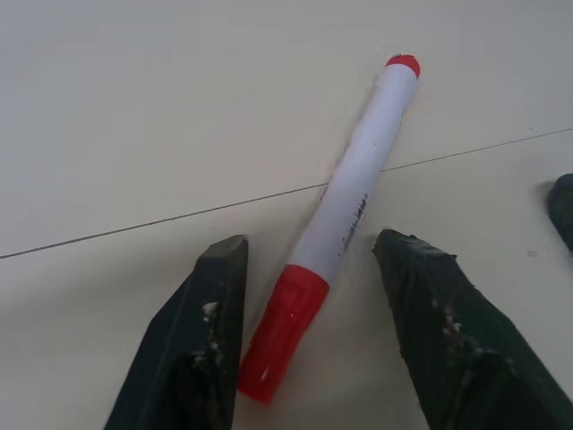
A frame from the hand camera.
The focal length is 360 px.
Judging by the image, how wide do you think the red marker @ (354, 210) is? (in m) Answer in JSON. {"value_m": 0.013}
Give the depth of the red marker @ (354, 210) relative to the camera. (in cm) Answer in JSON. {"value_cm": 10.4}
